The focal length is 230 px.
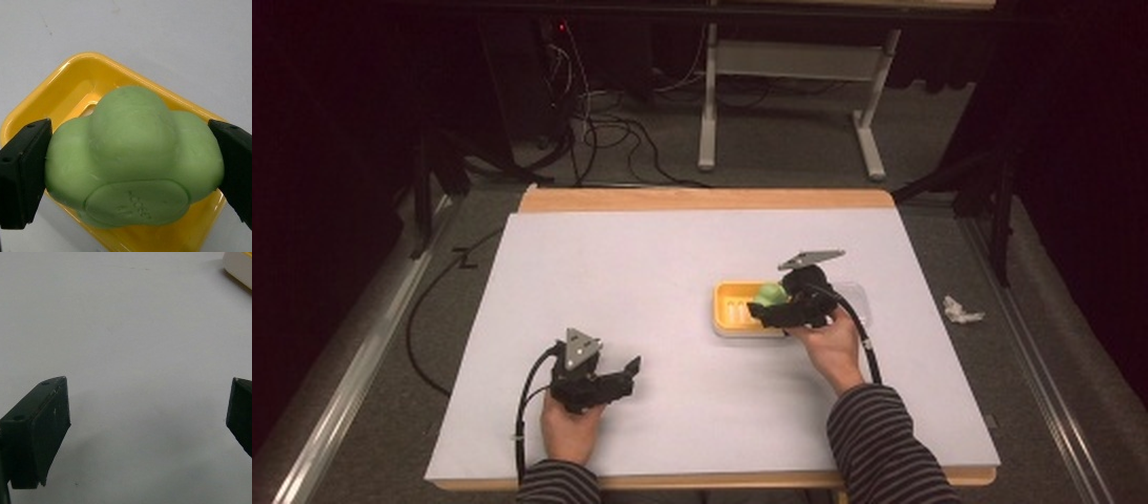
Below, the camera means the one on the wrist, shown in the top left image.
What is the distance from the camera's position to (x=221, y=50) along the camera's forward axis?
207mm

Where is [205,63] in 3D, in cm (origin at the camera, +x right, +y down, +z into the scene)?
(6.8, -5.4, 20.1)

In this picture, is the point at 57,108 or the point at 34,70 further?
the point at 34,70

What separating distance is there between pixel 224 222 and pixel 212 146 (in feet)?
0.282

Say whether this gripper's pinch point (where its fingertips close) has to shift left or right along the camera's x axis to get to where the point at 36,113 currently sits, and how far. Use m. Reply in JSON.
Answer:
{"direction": "left", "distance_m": 0.061}

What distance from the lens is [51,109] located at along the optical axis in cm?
16.0

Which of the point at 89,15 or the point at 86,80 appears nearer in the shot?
the point at 86,80

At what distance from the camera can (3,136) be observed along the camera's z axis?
0.132 m

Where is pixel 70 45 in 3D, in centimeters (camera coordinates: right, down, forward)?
(-5.3, -7.7, 21.5)

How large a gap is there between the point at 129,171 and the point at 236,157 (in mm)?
40

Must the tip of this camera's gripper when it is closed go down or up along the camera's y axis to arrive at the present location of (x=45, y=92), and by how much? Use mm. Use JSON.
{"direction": "up", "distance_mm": 30}

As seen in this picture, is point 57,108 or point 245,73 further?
point 245,73

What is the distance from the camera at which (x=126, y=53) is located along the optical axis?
0.685ft

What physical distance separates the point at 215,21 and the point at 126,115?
20.4 centimetres

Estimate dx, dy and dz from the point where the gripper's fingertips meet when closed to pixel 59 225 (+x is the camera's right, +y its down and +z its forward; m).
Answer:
(-0.043, 0.057, 0.030)

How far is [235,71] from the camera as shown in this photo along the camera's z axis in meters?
0.196

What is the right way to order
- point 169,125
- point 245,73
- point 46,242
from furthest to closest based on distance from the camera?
1. point 245,73
2. point 46,242
3. point 169,125

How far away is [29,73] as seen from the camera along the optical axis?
0.201 metres

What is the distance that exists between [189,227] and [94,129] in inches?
2.96

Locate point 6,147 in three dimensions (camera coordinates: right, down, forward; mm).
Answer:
(-39, 7, 71)

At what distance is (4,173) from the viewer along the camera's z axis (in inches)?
2.46

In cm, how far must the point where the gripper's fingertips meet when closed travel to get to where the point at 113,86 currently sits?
6.5

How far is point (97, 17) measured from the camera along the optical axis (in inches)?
9.14

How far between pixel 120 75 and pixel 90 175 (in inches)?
3.93

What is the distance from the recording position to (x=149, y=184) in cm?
7.0

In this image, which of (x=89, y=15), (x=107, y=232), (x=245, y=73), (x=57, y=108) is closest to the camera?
(x=107, y=232)
